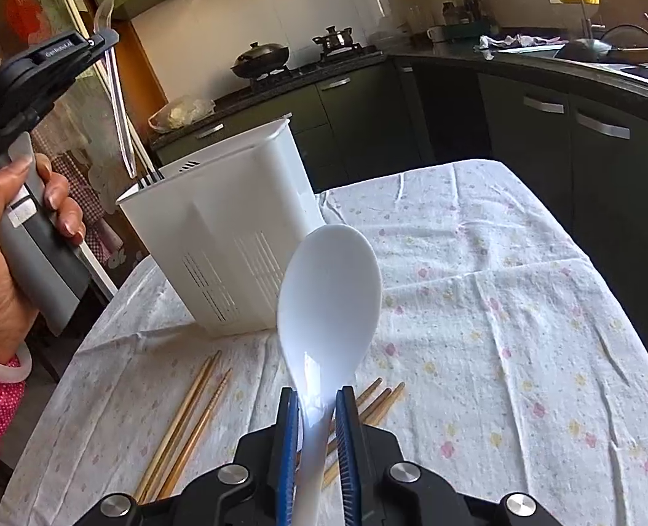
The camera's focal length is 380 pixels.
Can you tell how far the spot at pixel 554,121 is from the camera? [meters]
That's 0.624 m.
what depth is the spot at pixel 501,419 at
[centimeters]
Maybe 19.0 cm.
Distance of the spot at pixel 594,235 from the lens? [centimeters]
Somewhere near 61.4 cm.
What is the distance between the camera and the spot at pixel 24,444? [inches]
Looks like 53.0 in.
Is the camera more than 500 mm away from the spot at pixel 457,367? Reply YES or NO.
NO
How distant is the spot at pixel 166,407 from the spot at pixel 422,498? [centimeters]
roughly 28.4 cm
